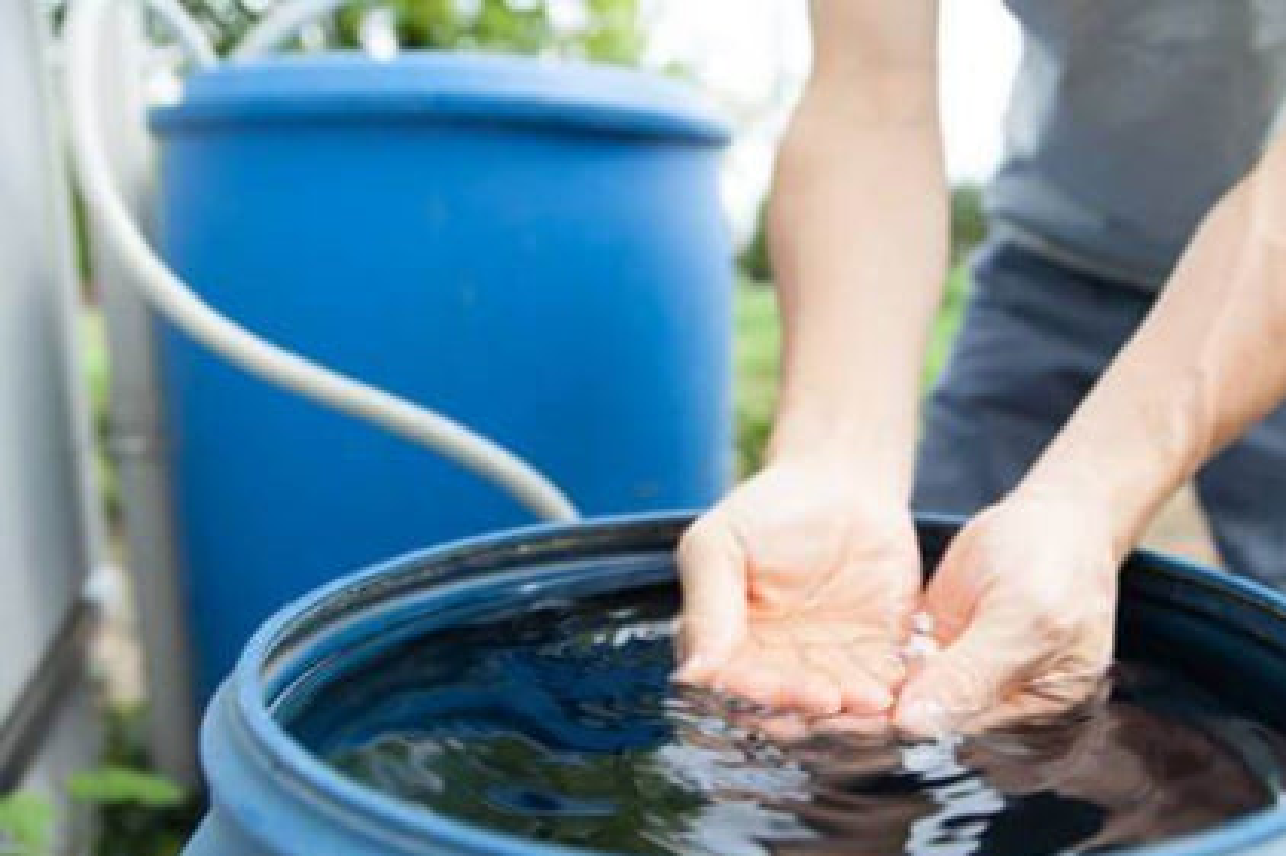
1. which one is more distant point (287, 766) or the blue barrel in background at (434, 306)
[A] the blue barrel in background at (434, 306)
[B] point (287, 766)
A
2. Quick check: how far is the blue barrel in background at (434, 306) from point (306, 784)?
[A] 5.8 feet
[B] 3.2 feet
B
3. How far back from the lens is point (483, 379)?
[A] 3.1 feet
[B] 6.3 feet
B
4. Estimate the distance that separates point (483, 379) and point (287, 766).
[A] 6.5 feet
[B] 3.2 feet
B
5. What is the distance between the camera and point (281, 281)?
[A] 3.6 feet
[B] 10.9 feet
[C] 6.2 feet
C
6. Estimate the distance between the camera and point (306, 784).
[A] 3.2 feet
[B] 4.8 feet
A
